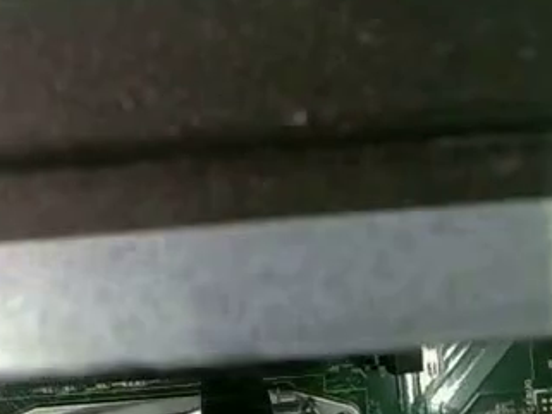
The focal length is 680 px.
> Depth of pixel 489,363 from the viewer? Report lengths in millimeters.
About 192 mm
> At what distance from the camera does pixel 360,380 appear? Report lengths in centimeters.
About 18.7 cm
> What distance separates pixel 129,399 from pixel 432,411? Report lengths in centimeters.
About 8.0 cm
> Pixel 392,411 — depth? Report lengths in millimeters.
About 189 mm
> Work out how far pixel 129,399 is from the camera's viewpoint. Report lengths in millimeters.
About 180 mm
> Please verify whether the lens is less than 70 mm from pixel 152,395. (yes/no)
No
